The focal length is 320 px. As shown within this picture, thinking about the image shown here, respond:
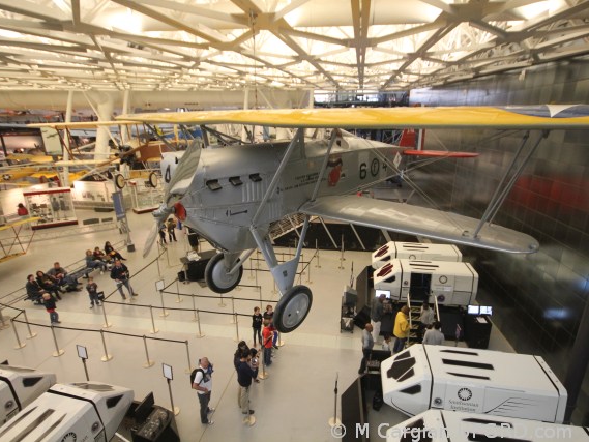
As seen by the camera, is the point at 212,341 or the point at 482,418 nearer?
the point at 482,418

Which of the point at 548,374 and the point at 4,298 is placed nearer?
the point at 548,374

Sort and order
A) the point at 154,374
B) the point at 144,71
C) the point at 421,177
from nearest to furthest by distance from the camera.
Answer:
the point at 154,374
the point at 144,71
the point at 421,177

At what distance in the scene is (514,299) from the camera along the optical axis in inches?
277

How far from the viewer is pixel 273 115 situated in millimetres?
3686

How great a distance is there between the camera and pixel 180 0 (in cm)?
609

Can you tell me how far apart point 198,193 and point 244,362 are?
2.82 m

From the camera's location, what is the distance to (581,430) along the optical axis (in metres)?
3.52

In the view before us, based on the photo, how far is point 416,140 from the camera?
14710mm

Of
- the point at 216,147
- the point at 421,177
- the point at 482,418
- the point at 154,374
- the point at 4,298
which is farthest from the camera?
the point at 421,177

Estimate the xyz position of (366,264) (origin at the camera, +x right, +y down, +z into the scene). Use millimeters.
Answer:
(2460, 1471, 10830)

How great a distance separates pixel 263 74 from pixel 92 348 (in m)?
12.9

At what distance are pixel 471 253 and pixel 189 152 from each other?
9.00 m

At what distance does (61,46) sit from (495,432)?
33.5ft

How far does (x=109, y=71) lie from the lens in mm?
13196

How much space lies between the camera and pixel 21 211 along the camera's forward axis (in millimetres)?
14813

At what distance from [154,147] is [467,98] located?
1258 centimetres

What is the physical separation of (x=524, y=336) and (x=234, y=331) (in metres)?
6.20

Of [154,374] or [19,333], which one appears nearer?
[154,374]

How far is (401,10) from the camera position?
5.65 meters

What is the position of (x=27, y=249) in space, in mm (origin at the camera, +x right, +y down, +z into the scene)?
(-9667, 1051, 12118)

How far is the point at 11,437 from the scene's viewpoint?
357 cm

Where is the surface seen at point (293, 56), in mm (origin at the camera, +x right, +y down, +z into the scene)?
(-22, -4990, 9798)
